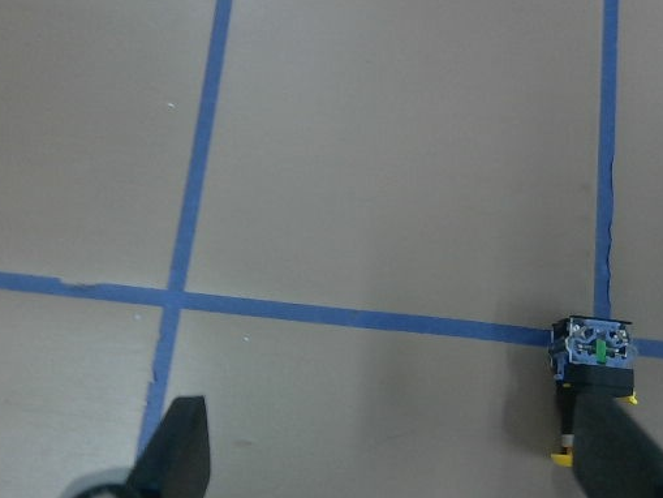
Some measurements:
Estimate how far the spot at 119,30 lies from the spot at 301,454 in the physical scene.
26.9 centimeters

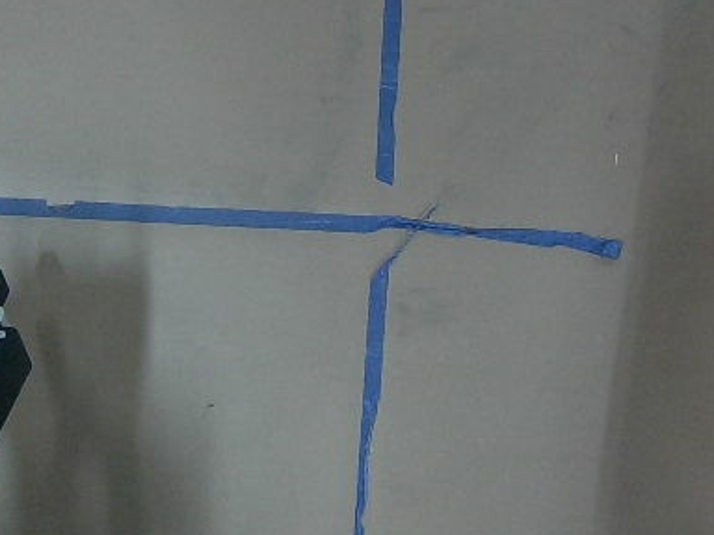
Estimate how far the spot at 183,259 lies from the spot at 272,121 in the physical scene.
9.2 centimeters

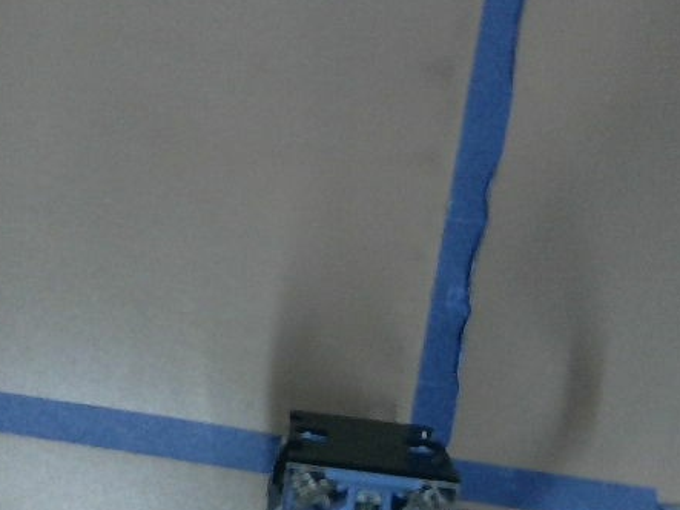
Estimate how far the spot at 363,484 lies from the spot at 215,415 in the physical scene.
4.3 centimeters

